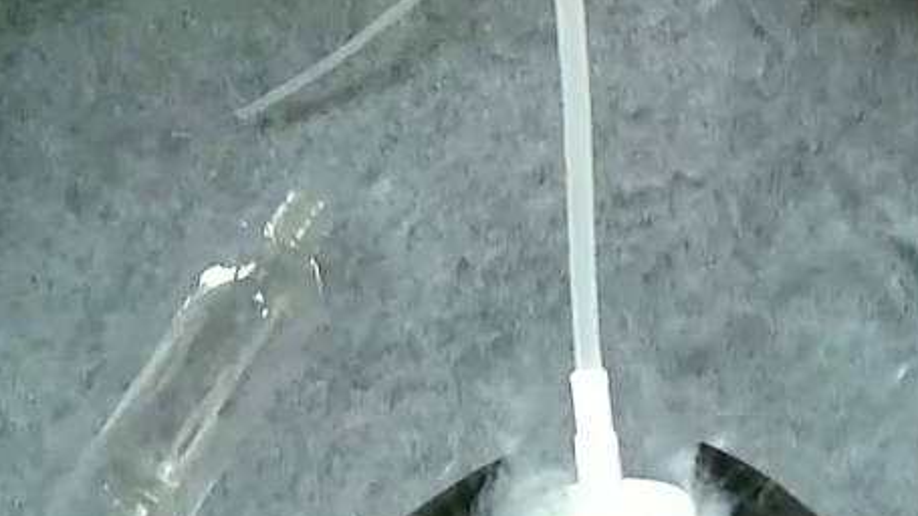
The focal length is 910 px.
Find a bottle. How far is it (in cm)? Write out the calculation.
Pixel: (158, 456)
Edge pixels: (164, 339), (265, 402)
Apparent size = sqrt((265 - 164)**2 + (402 - 339)**2) = 119 px
Real size ~ 3.6 cm
Distance from the camera = focal length * real size / apparent size = 910 * 3.6 / 119 = 27.5 cm
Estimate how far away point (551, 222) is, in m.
0.27
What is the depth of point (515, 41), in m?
0.27
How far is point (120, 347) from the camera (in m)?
0.28
